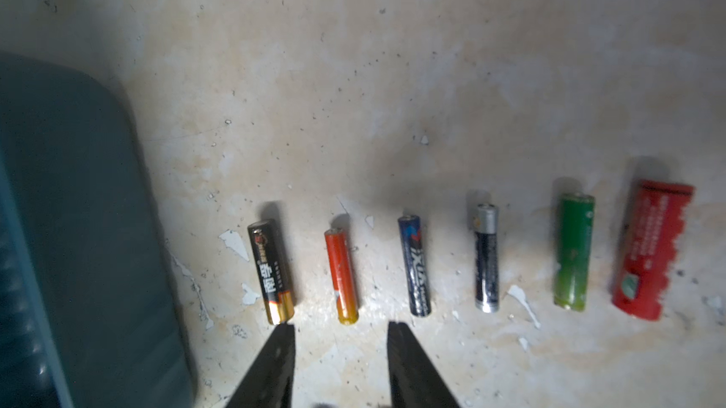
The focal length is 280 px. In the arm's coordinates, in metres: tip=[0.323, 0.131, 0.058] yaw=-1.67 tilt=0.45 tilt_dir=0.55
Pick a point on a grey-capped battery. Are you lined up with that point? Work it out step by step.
Grey-capped battery: at (485, 224)
Spot straight below the gripper: (366, 277)
Offset right in the picture ≈ 0.049 m
Offset up in the picture ≈ 0.031 m
Picture right, in the arm's axes = (cos(yaw), sin(yaw)) = (cos(-1.67), sin(-1.67)) = (-0.099, -0.995)
Picture up, in the arm's axes = (-sin(yaw), cos(yaw)) = (0.995, -0.099)
Move = offset right * picture right + offset up * picture up = 0.049 * (-0.099, -0.995) + 0.031 * (0.995, -0.099) = (0.026, -0.052) m
Goal = tip + move = (0.323, 0.131) + (0.026, -0.052) = (0.349, 0.079) m
Distance to move = sqrt(0.026^2 + (-0.052)^2) = 0.058 m
Lined up (within 0.02 m)? 0.058 >= 0.02, so no
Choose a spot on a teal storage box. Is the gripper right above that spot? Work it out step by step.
Teal storage box: at (50, 344)
Spot straight below the gripper: (366, 277)
Offset right in the picture ≈ -0.109 m
Offset up in the picture ≈ -0.010 m
Picture right, in the arm's axes = (cos(yaw), sin(yaw)) = (cos(-1.67), sin(-1.67)) = (-0.099, -0.995)
Picture up, in the arm's axes = (-sin(yaw), cos(yaw)) = (0.995, -0.099)
Move = offset right * picture right + offset up * picture up = -0.109 * (-0.099, -0.995) + (-0.010) * (0.995, -0.099) = (0.001, 0.109) m
Goal = tip + move = (0.323, 0.131) + (0.001, 0.109) = (0.324, 0.240) m
Distance to move = sqrt(0.001^2 + 0.109^2) = 0.109 m
Lined up (within 0.02 m)? 0.109 >= 0.02, so no
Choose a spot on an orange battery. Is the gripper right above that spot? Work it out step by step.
Orange battery: at (335, 234)
Spot straight below the gripper: (366, 277)
Offset right in the picture ≈ -0.014 m
Offset up in the picture ≈ 0.022 m
Picture right, in the arm's axes = (cos(yaw), sin(yaw)) = (cos(-1.67), sin(-1.67)) = (-0.099, -0.995)
Picture up, in the arm's axes = (-sin(yaw), cos(yaw)) = (0.995, -0.099)
Move = offset right * picture right + offset up * picture up = -0.014 * (-0.099, -0.995) + 0.022 * (0.995, -0.099) = (0.023, 0.012) m
Goal = tip + move = (0.323, 0.131) + (0.023, 0.012) = (0.346, 0.143) m
Distance to move = sqrt(0.023^2 + 0.012^2) = 0.026 m
Lined up (within 0.02 m)? 0.026 >= 0.02, so no
